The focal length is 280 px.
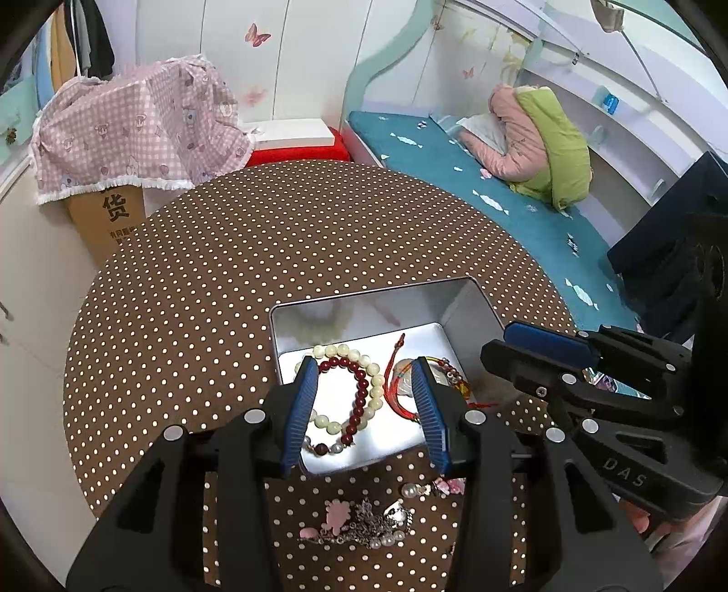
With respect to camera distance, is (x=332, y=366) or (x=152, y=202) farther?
(x=152, y=202)

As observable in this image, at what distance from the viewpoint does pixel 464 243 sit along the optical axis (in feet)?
1.07

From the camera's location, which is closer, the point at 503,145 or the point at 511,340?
the point at 511,340

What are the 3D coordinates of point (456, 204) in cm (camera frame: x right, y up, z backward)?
(13.5, 13.1, -37.9)

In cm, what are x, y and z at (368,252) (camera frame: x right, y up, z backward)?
(0.5, 4.3, -28.5)

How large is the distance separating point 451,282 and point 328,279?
11.5 centimetres

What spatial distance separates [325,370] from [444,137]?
59.54 inches

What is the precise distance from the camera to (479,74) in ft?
4.03

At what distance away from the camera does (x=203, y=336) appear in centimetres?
19.7

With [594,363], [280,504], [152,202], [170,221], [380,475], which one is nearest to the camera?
[594,363]

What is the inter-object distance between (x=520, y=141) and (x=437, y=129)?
0.54 meters

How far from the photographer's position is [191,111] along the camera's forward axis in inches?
29.16

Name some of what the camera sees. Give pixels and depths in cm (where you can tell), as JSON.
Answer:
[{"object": "bead bracelets", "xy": [348, 401]}, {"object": "metal tin", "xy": [469, 310], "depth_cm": 20.1}]

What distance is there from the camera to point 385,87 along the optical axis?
4.052 ft

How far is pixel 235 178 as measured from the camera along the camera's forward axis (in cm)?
32.8

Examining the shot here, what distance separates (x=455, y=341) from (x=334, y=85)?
4.909 ft

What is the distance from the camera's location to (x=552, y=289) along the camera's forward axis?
30.9 cm

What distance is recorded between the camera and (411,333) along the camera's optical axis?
0.23 metres
